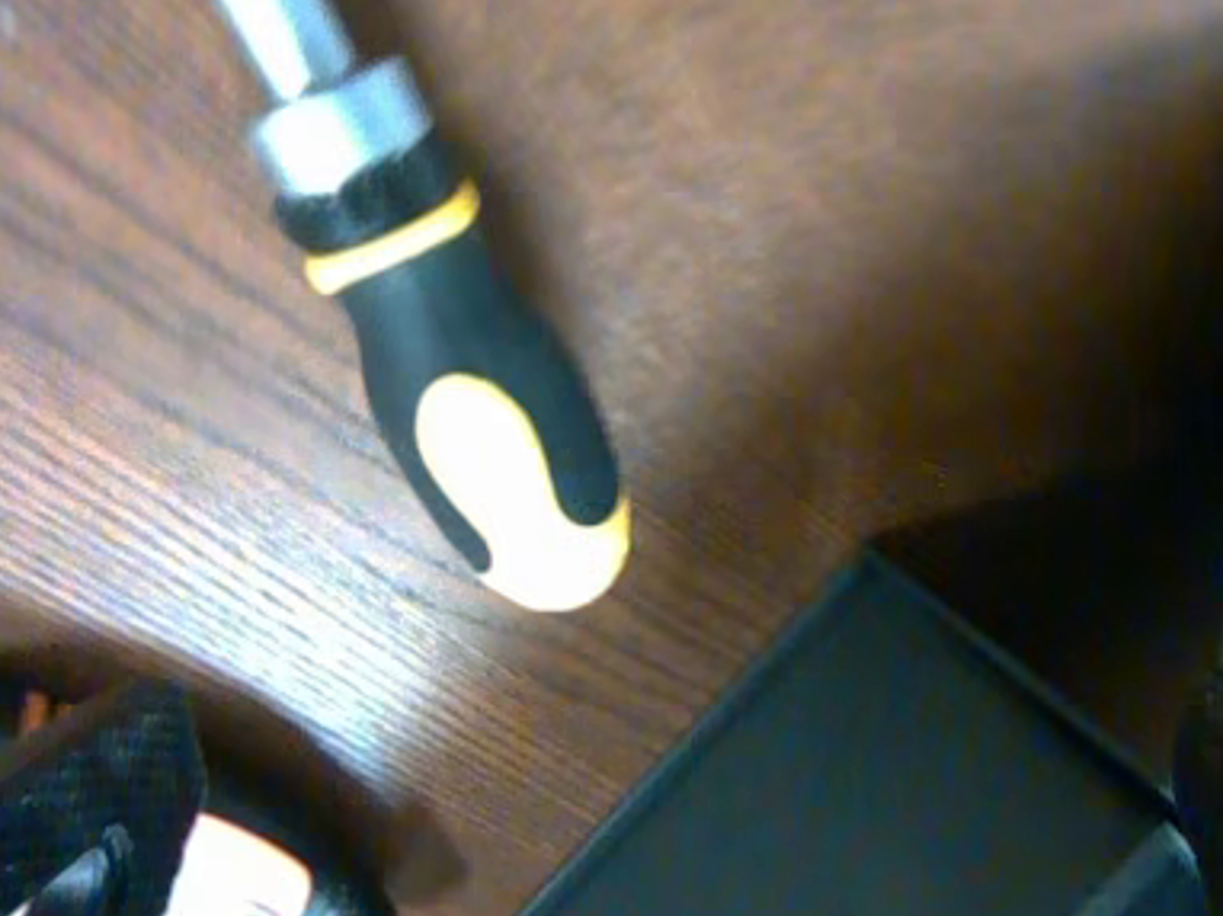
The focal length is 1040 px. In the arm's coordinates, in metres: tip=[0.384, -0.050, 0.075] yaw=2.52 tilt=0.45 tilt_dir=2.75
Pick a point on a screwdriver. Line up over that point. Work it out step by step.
Screwdriver: at (475, 385)
Going straight down, the gripper lands at: (512, 474)
Offset right in the image: about -0.004 m
Offset up in the image: about 0.013 m
Image right, in the arm's axes = (cos(yaw), sin(yaw)) = (cos(2.52), sin(2.52)) = (-0.813, 0.582)
Image up, in the arm's axes = (-sin(yaw), cos(yaw)) = (-0.582, -0.813)
Move = offset right * image right + offset up * image up = -0.004 * (-0.813, 0.582) + 0.013 * (-0.582, -0.813) = (-0.004, -0.013) m
New position = tip + move = (0.384, -0.050) + (-0.004, -0.013) = (0.380, -0.063) m
Distance to move = sqrt((-0.004)^2 + (-0.013)^2) = 0.014 m
Lined up to begin with (within 0.02 m)? 0.014 < 0.02, so yes
